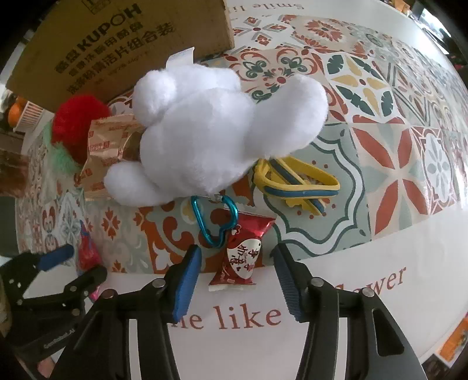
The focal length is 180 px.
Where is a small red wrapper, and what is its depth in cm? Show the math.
Pixel: (244, 238)
Edges: (231, 285), (254, 214)
Apparent span = sqrt((254 - 231)^2 + (285 - 214)^2) = 75 px
Actual span: about 4.9 cm
Distance = focal length * actual span / apparent span = 180 * 4.9 / 75 = 11.8 cm
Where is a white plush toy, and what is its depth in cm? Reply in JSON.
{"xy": [205, 134], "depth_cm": 7.6}
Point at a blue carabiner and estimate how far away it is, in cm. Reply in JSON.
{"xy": [216, 243], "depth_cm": 12.9}
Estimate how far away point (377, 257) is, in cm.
11.2
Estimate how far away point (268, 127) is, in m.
0.075
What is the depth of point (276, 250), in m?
0.112
